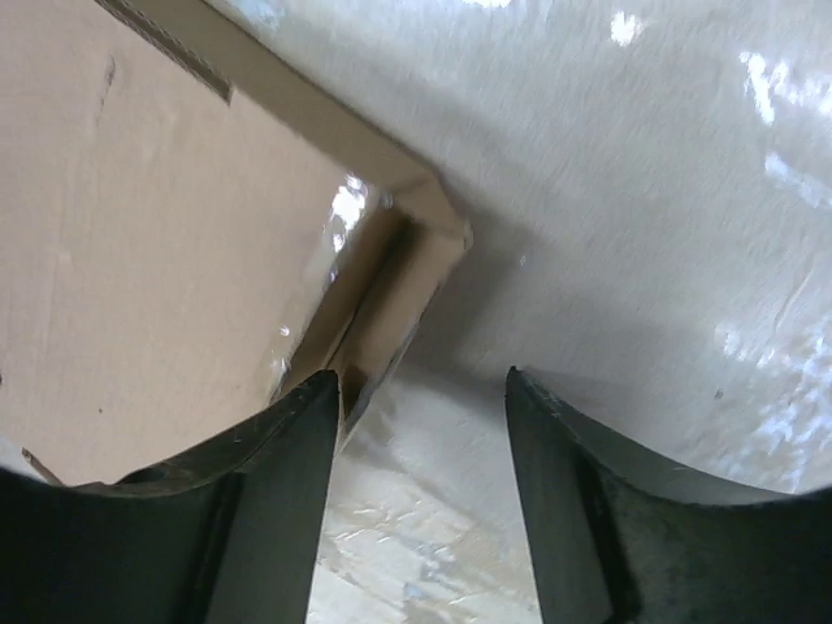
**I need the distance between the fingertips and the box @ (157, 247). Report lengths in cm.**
8.2

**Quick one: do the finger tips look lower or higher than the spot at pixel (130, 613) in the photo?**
higher

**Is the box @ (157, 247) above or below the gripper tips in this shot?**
above

